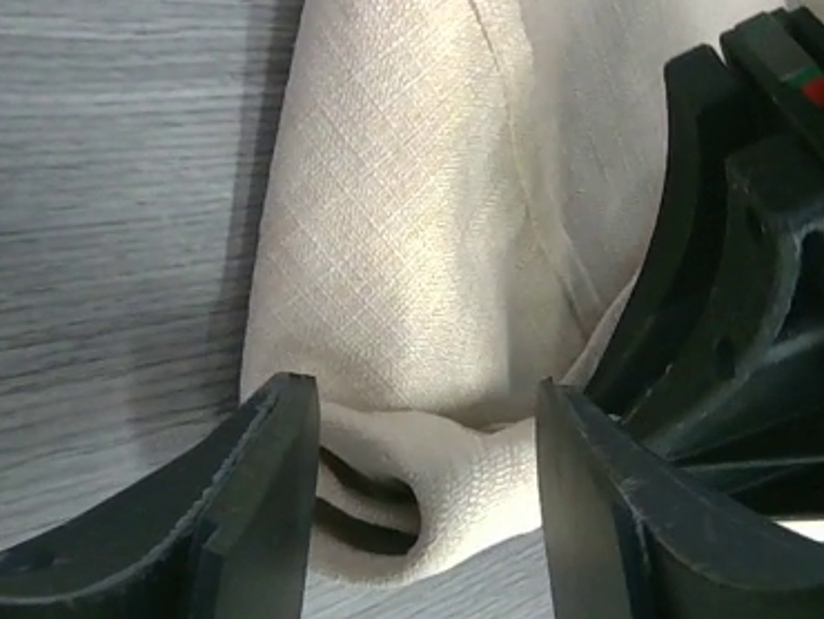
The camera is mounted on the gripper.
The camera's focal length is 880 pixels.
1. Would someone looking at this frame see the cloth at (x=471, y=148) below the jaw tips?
no
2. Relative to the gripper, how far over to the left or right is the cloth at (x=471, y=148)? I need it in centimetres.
right 1.0
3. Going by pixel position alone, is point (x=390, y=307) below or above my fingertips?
above
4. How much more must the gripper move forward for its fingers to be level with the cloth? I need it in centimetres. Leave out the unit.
7.1
